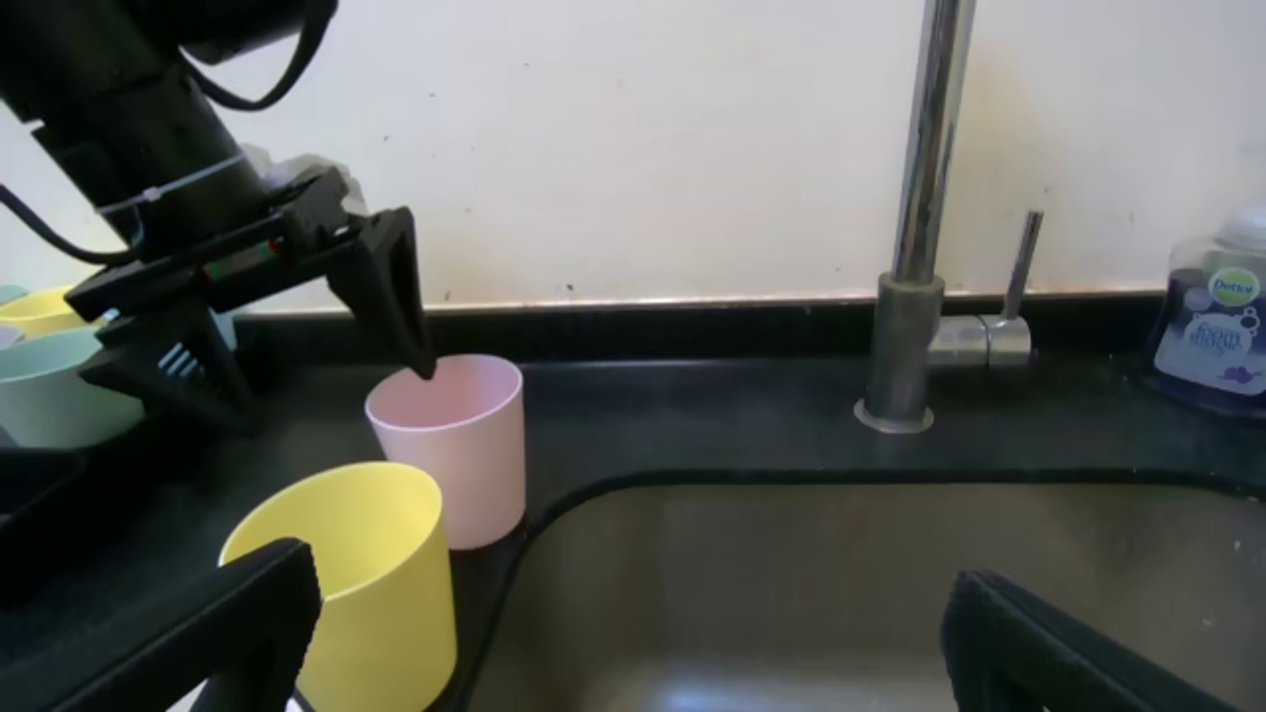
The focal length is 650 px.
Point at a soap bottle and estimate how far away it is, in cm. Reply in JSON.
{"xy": [1207, 345], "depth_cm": 38.9}
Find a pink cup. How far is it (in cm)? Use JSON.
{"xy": [471, 432], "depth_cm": 29.8}
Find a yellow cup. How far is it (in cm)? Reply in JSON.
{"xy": [359, 511], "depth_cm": 26.1}
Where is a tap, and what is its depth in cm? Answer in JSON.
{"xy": [920, 339], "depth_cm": 37.2}
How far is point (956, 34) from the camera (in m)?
0.321
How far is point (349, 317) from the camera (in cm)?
50.2
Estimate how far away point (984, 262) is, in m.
0.464
